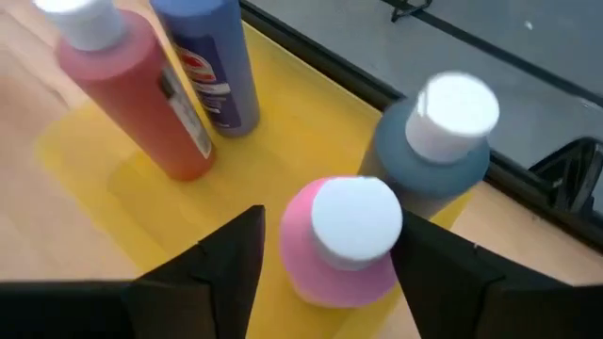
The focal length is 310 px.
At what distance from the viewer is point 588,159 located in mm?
240

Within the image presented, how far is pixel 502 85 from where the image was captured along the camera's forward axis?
1371 millimetres

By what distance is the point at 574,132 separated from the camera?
126.8cm

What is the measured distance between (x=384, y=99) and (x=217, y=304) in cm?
26.6

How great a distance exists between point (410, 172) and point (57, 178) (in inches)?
11.91

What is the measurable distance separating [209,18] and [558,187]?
28.6 centimetres

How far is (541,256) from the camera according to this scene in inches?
9.67

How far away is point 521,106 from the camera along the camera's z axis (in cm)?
132.2

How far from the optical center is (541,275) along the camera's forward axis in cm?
6.2

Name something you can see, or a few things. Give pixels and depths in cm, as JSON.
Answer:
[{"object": "grey bottle", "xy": [443, 141], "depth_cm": 10.9}, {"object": "pink white-capped bottle", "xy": [344, 226], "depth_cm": 8.7}, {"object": "yellow tray", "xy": [282, 141], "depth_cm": 28.8}]

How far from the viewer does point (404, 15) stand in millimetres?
1544

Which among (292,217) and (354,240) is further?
(292,217)

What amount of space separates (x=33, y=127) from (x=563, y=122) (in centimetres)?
170.8

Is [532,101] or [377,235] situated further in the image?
[532,101]

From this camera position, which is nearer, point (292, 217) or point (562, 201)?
point (292, 217)

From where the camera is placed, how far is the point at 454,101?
0.11m

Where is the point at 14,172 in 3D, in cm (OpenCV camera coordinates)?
(-25.9, 0.5, 27.5)

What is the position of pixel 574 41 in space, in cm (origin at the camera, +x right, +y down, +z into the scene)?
(133.5, -61.0, 147.7)
